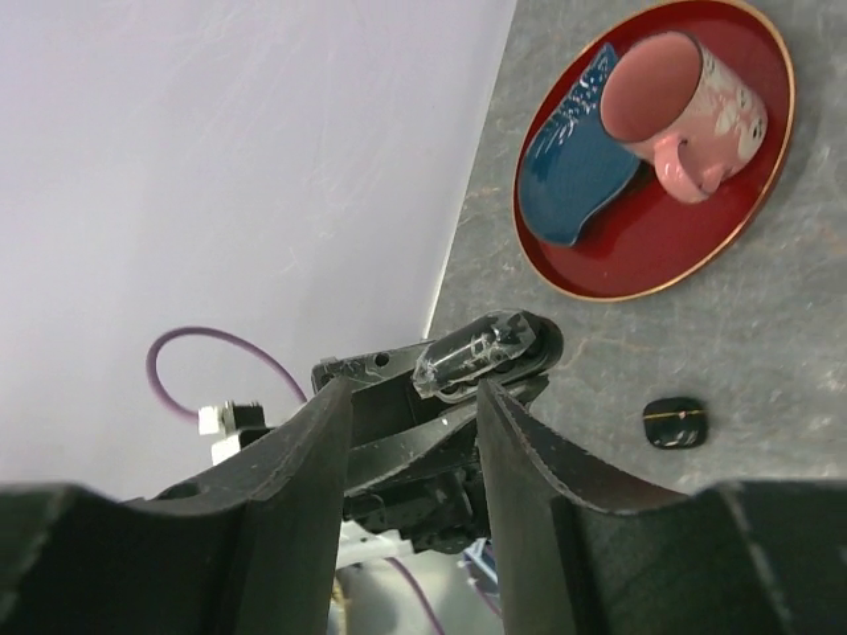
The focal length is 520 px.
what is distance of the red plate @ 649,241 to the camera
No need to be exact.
The depth is 50 cm.

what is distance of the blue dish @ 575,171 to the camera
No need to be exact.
The depth is 56 cm.

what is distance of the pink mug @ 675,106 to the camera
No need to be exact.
The depth is 37 cm.

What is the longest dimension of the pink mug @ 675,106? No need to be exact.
Best guess, 13 cm.

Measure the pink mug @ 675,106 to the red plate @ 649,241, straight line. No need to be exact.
My estimate is 16 cm.

